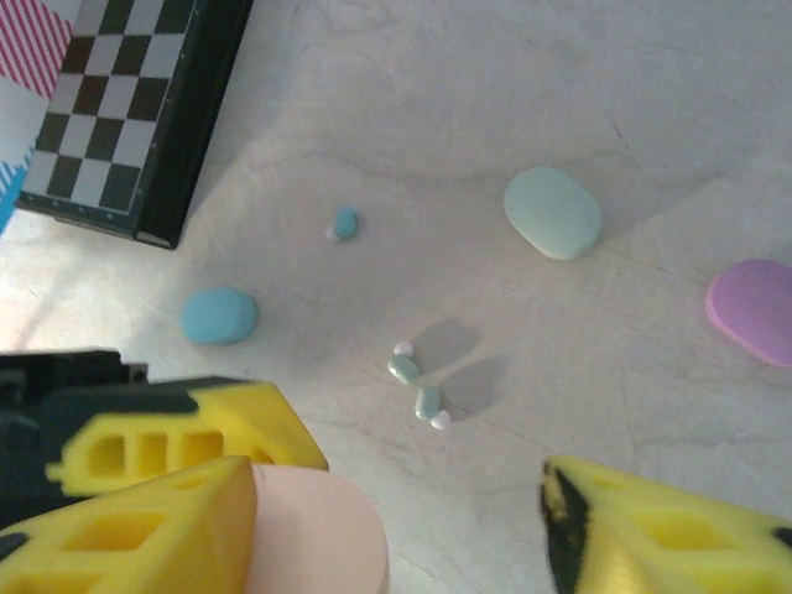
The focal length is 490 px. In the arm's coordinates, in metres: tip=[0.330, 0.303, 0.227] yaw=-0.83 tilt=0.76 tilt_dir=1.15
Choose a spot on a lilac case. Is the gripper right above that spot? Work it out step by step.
Lilac case: pixel (749, 300)
Spot straight below the gripper: (526, 433)
Offset right in the picture ~ 0.112 m
Offset up in the picture ~ 0.063 m
Picture right, in the arm's axes = (cos(yaw), sin(yaw)) = (cos(-0.83), sin(-0.83)) = (0.675, -0.738)
Picture up, in the arm's axes = (-sin(yaw), cos(yaw)) = (0.738, 0.675)
Move = offset right * picture right + offset up * picture up = 0.112 * (0.675, -0.738) + 0.063 * (0.738, 0.675) = (0.122, -0.040) m
Target = tip + move = (0.330, 0.303) + (0.122, -0.040) = (0.452, 0.263) m
Distance to move = sqrt(0.122**2 + (-0.040)**2) = 0.128 m
Lined up (within 0.02 m)? 0.128 >= 0.02, so no
